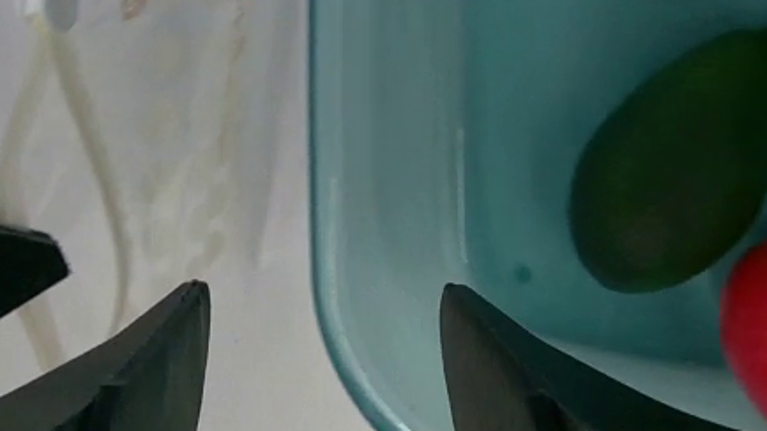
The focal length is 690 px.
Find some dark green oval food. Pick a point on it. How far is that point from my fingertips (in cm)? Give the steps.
Where the fingertips would meet: pixel (322, 301), depth ≈ 14.9 cm
Dark green oval food: pixel (674, 172), depth ≈ 21.9 cm
Forward = object depth − fingertip depth = 21.9 − 14.9 = 7.0 cm
Right of the fingertips ≈ 11.1 cm
Down from the fingertips ≈ -3.2 cm
Straight-line distance = √(forward² + right² + down²) = √(7.0² + 11.1² + (-3.2)²) = 13.5 cm
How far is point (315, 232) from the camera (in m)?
0.251
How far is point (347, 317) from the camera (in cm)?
25.0
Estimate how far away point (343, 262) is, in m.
0.252
